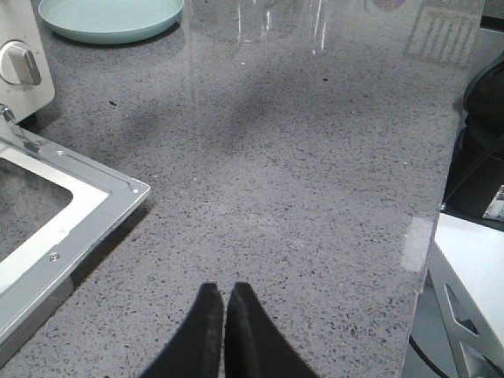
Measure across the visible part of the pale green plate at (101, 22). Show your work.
Physical size ≈ 16.6 cm
Edge pixels: (45, 22), (174, 22)
Size in pixels = 174 − 45 = 129 px
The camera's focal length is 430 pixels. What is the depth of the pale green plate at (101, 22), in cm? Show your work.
Depth = focal length × physical size ÷ size in pixels = 430 × 16.6 ÷ 129 = 55.3 cm
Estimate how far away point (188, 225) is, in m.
0.339
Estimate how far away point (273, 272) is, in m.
0.307
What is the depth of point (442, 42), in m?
0.577
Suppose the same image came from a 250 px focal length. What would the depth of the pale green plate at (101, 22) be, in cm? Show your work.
Depth = focal length × physical size ÷ size in pixels = 250 × 16.6 ÷ 129 = 32.2 cm
